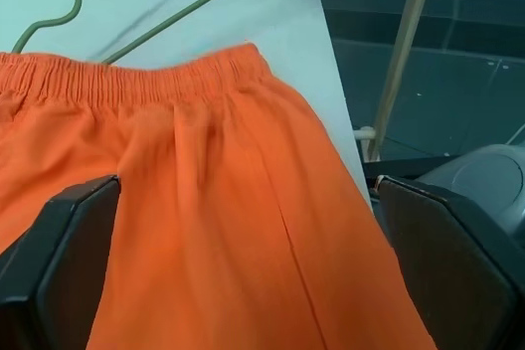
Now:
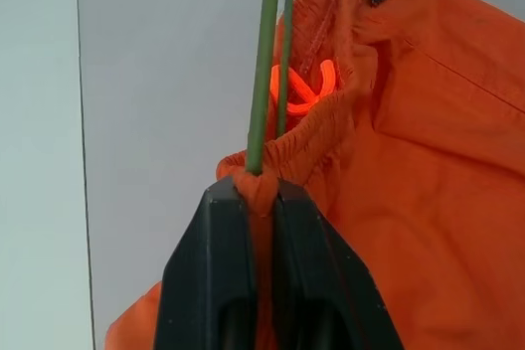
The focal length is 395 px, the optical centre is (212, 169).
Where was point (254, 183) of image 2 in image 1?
moved
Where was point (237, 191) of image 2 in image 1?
on the gripper
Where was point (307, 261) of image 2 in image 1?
on the gripper
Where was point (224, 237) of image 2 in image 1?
on the gripper
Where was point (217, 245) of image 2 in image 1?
on the gripper
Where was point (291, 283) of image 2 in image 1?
on the gripper
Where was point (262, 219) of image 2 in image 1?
moved
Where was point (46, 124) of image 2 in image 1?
out of view
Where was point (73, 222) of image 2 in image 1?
out of view
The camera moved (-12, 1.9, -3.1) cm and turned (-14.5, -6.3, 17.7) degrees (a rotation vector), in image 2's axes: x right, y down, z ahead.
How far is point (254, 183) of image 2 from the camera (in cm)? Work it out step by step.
Match in image 1: it moved, so can't triangulate
Depth ≈ 8.0 cm
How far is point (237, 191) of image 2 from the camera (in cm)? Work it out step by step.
Match in image 1: it moves with the camera, so can't triangulate
Depth ≈ 8.0 cm
